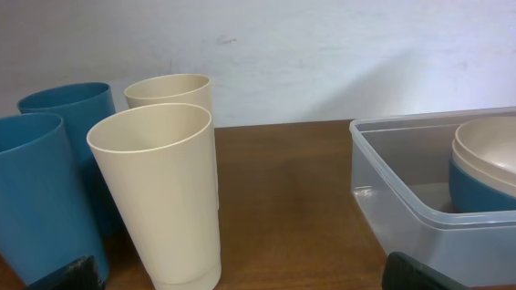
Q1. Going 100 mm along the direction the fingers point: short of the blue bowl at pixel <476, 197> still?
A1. Yep

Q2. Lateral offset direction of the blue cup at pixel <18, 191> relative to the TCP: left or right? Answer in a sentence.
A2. Relative to the end effector, the blue cup at pixel <18, 191> falls on the left.

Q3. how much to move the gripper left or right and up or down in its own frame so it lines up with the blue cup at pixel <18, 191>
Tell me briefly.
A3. Shift 162 mm left and 38 mm down.

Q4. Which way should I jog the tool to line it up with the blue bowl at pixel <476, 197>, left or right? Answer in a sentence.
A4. From the hand's current position, the blue bowl at pixel <476, 197> is to the right.

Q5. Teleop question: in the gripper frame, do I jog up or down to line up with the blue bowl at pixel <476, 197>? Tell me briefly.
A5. It's down.

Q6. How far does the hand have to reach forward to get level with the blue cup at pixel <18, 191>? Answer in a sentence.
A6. The forward distance from the fingertips along the tool axis to the blue cup at pixel <18, 191> is 109 mm.

